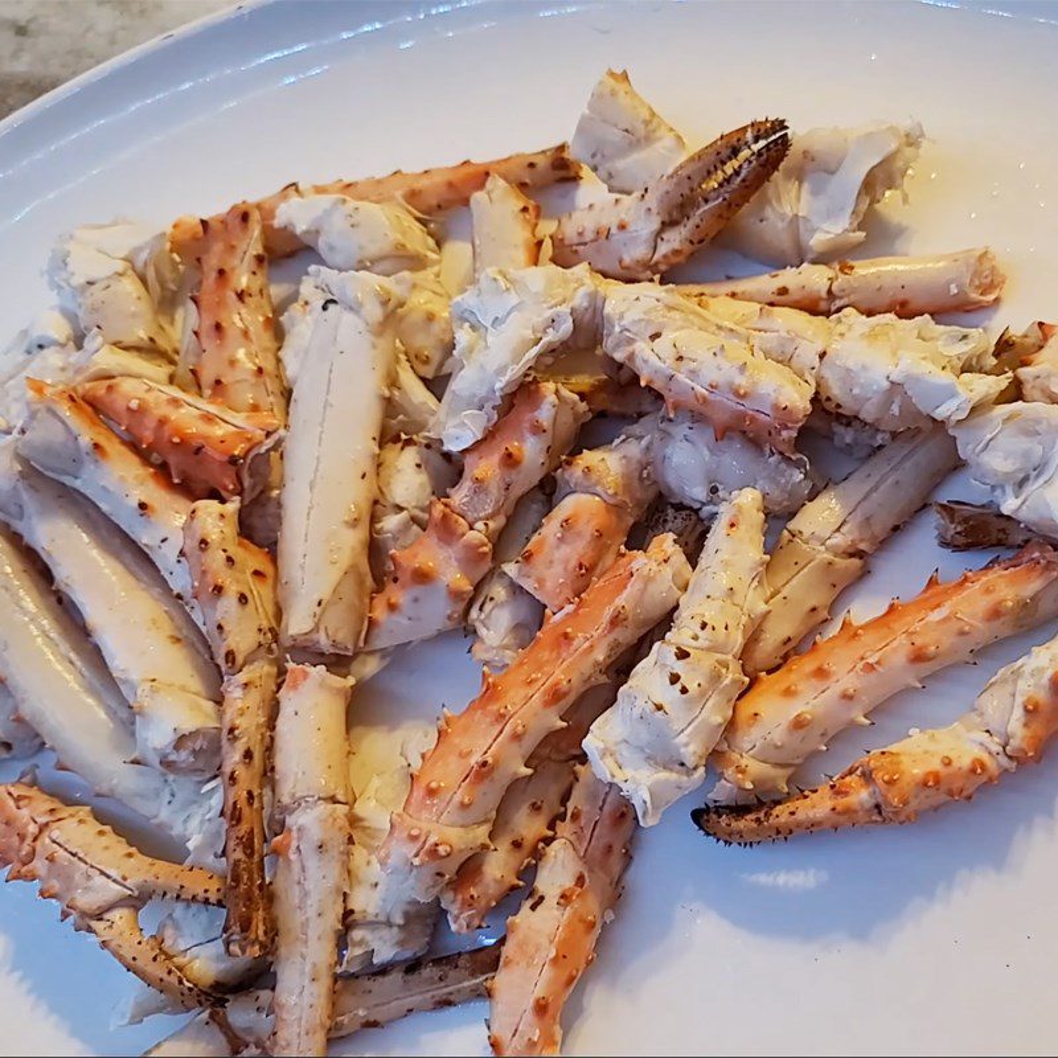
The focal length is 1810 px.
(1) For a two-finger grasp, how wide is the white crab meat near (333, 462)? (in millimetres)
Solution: 27
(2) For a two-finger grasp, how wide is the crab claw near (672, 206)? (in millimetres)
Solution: 24
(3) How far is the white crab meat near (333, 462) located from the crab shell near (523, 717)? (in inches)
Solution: 4.1
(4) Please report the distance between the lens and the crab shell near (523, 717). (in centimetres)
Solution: 49.8
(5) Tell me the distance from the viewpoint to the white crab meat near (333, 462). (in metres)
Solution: 0.547
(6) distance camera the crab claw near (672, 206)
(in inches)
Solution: 22.3
